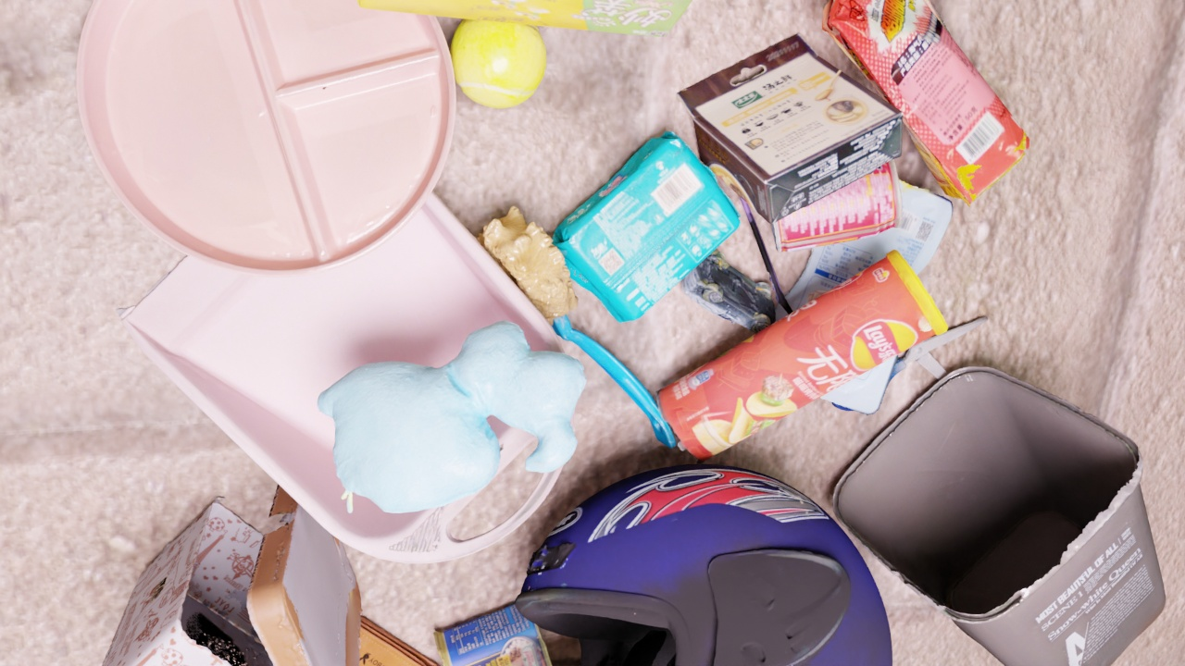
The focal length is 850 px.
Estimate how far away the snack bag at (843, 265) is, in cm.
70.8
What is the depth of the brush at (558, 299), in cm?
65.0
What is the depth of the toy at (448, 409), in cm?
53.2
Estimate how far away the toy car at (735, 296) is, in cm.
68.4
